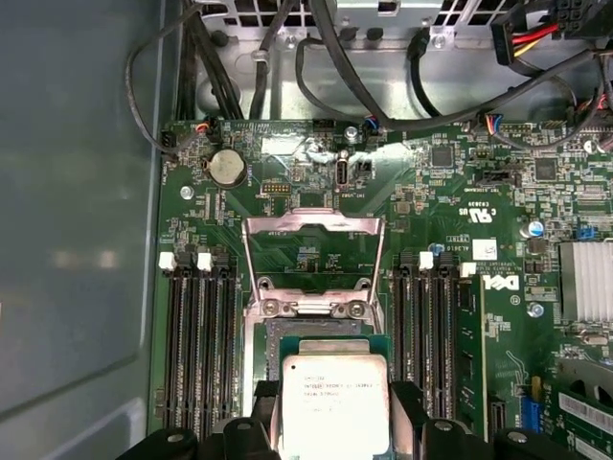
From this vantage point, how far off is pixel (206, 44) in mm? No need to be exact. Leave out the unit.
234

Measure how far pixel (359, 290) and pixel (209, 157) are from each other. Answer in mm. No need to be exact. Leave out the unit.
112

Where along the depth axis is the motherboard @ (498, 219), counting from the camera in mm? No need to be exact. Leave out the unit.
211

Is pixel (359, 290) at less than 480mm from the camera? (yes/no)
yes

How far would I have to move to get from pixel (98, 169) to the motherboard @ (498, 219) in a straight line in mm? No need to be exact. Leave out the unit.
204

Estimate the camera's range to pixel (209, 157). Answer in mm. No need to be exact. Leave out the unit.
215

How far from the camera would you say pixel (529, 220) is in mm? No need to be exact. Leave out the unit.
210

